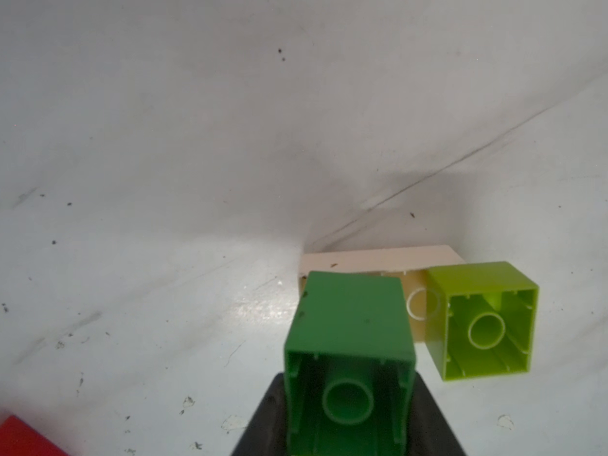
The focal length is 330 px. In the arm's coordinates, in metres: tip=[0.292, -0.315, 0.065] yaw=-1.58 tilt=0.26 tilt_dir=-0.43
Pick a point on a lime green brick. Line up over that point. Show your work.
Lime green brick: at (481, 297)
Going straight down, the gripper lands at: (349, 391)
Gap right in the image ~ 0.047 m
Gap up in the image ~ 0.018 m
Image right, in the arm's axes = (cos(yaw), sin(yaw)) = (cos(-1.58), sin(-1.58)) = (-0.009, -1.000)
Image up, in the arm's axes = (-sin(yaw), cos(yaw)) = (1.000, -0.009)
Move = gap right * image right + gap up * image up = 0.047 * (-0.009, -1.000) + 0.018 * (1.000, -0.009) = (0.018, -0.047) m
New position = tip + move = (0.292, -0.315) + (0.018, -0.047) = (0.310, -0.362) m
Length of the move = sqrt(0.018**2 + (-0.047)**2) = 0.050 m
Lined up to begin with (within 0.02 m)? 0.050 >= 0.02, so no
